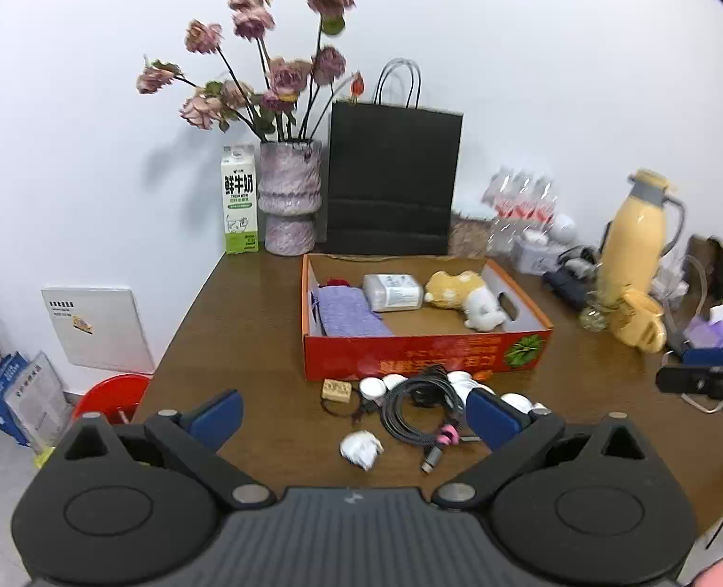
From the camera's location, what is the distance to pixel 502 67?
640 mm

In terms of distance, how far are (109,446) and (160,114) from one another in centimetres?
85.8

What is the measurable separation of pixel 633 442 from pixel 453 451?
0.300m

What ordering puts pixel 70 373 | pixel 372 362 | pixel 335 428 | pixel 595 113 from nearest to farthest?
pixel 335 428 → pixel 372 362 → pixel 595 113 → pixel 70 373

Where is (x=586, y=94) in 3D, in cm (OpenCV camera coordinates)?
(58.2, -52.0, 65.8)

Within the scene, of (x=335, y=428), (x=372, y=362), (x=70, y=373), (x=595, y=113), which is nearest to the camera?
(x=335, y=428)

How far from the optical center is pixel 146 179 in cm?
72.5

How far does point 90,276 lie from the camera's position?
83.6 centimetres

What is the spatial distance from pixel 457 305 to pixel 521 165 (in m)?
0.456

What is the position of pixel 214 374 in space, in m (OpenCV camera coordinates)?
(-0.188, 0.102, 0.412)

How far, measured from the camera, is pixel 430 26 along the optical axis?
1.943ft

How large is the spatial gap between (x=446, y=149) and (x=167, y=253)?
0.731 m

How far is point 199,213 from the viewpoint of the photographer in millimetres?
783

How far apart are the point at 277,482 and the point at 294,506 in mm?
284

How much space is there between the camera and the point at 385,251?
2.422ft

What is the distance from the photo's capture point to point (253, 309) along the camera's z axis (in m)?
0.546

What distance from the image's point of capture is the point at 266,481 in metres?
0.290

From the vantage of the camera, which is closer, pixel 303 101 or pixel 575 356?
pixel 575 356

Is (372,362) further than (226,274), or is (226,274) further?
(226,274)

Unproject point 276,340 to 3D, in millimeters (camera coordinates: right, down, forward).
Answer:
(-121, 66, 482)

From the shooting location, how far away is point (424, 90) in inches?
26.46

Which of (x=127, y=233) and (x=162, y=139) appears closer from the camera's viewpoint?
(x=162, y=139)

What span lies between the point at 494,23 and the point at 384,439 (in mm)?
861
